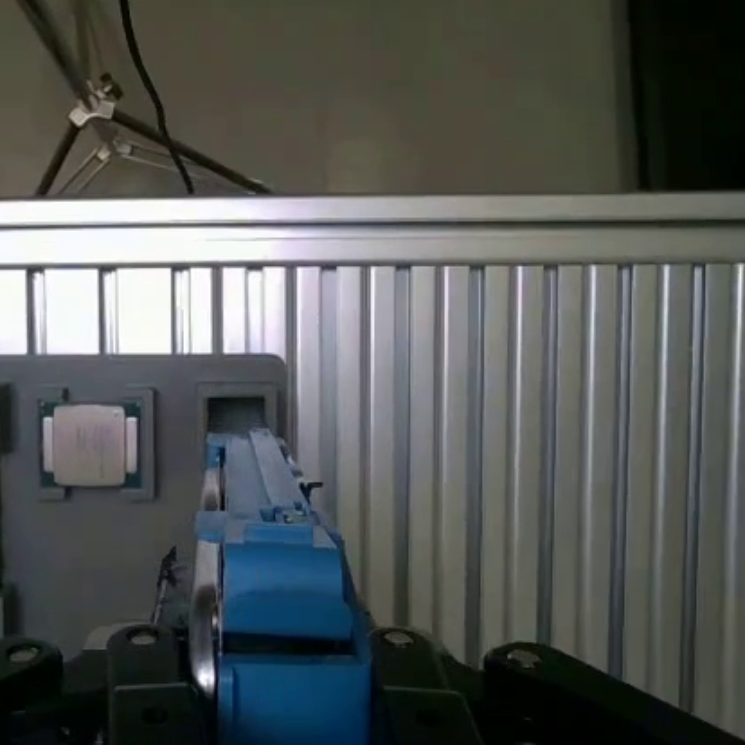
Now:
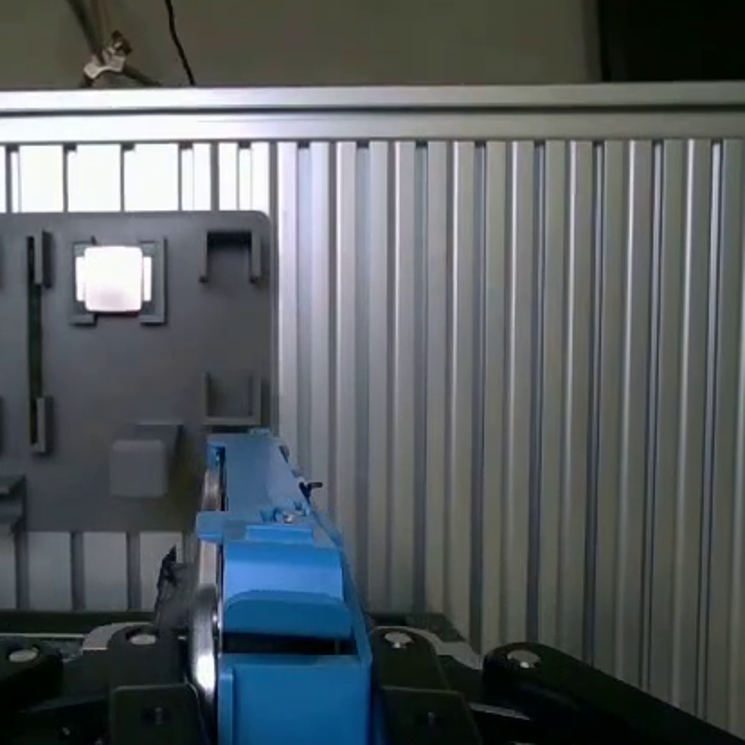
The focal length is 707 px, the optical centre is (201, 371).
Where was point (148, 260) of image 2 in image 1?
[133, 421]
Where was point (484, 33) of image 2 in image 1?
[508, 64]
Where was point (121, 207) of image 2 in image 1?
[100, 349]
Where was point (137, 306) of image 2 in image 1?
[120, 479]
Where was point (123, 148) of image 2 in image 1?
[101, 272]
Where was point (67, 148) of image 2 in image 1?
[32, 272]
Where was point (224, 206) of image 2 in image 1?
[229, 348]
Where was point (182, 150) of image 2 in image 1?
[176, 275]
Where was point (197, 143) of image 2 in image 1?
[194, 266]
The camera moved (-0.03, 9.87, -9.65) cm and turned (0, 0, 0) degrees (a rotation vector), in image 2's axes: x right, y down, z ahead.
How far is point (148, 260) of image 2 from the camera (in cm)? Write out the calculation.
Match in image 1: (133, 421)
Lens distortion: small
Corrected for the turn = (133, 421) rotated by (0, 0, 0) degrees = (133, 421)
Disparity in y = 421 - 260 = 161 px
Pixels from centre = 421 - 371 = 50 px
Depth = (focal length * move down - pixels from centre * move ahead) / disparity = (707 * 9.87 - 50 * (-9.65)) / 161 = (6978.09 - (-482.5)) / 161 = 7460.59 / 161 = 46.3 cm
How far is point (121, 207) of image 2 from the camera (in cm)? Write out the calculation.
Match in image 1: (100, 349)
Lens distortion: small
Corrected for the turn = (100, 349) rotated by (0, 0, 0) degrees = (100, 349)
Disparity in y = 349 - 207 = 142 px
Pixels from centre = 349 - 371 = -22 px
Depth = (focal length * move down - pixels from centre * move ahead) / disparity = (707 * 9.87 - (-22) * (-9.65)) / 142 = (6978.09 - 212.3) / 142 = 6765.79 / 142 = 47.6 cm
